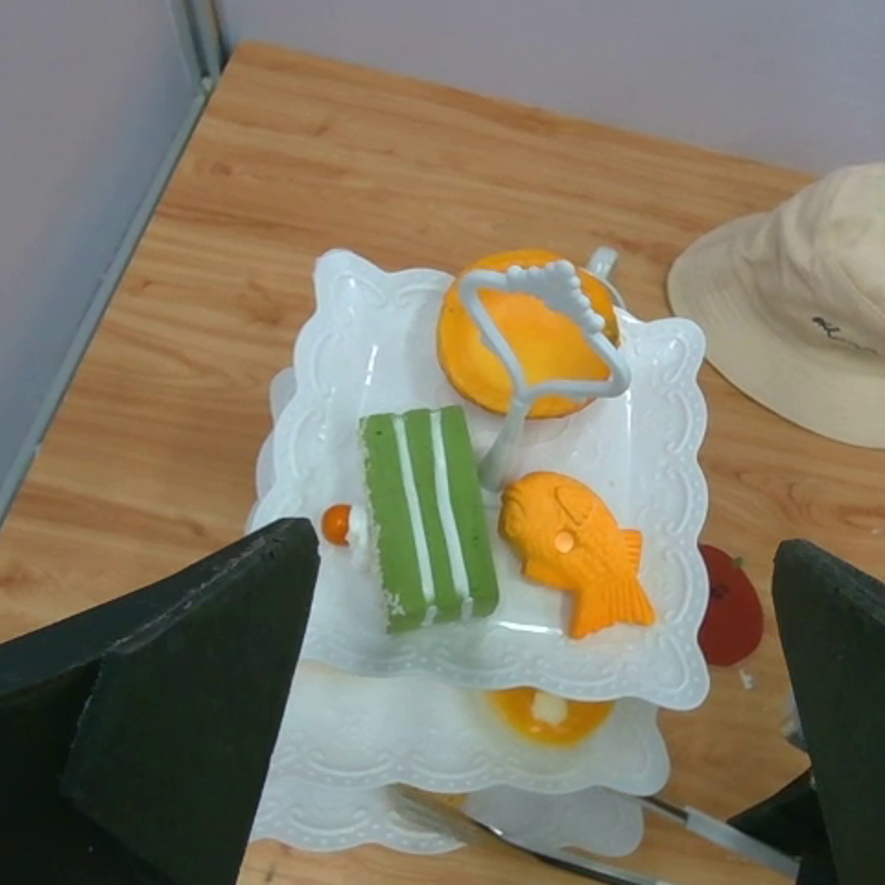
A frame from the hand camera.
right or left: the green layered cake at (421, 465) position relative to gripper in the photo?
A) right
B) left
B) left

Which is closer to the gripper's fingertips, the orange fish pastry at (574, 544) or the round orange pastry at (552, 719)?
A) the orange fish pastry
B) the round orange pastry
A) the orange fish pastry

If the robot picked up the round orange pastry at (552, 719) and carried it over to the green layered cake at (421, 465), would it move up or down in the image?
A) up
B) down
A) up

